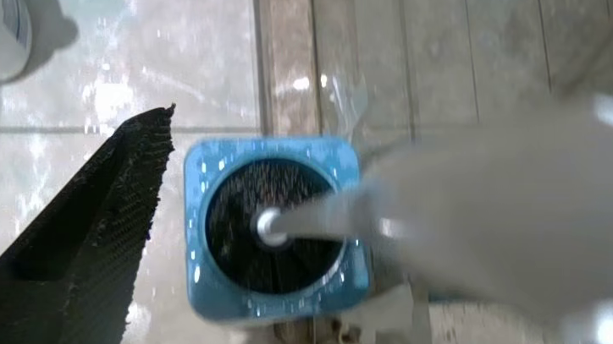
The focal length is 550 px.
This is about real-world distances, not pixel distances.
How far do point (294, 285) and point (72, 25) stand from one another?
31.5cm

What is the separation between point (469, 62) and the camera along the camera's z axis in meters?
0.52

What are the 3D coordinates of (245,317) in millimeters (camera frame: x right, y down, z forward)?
(-33, 78, 295)

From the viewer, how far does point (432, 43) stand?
0.52 m

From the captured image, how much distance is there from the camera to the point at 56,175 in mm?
442

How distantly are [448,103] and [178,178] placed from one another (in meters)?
0.26

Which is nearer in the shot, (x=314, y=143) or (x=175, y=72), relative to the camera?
(x=314, y=143)

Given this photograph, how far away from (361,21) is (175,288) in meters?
0.29

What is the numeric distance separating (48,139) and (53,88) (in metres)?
0.04

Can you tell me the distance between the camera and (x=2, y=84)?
17.44 inches

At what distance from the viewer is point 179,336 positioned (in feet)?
1.48

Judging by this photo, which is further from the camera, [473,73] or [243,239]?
[473,73]

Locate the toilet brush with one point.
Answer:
[519,226]

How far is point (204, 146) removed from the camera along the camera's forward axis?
30.2 cm

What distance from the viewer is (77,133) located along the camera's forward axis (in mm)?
451

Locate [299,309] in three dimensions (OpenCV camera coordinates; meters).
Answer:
(-0.004, 0.076, 0.302)

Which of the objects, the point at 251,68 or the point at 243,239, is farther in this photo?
the point at 251,68

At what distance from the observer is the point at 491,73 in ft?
1.73
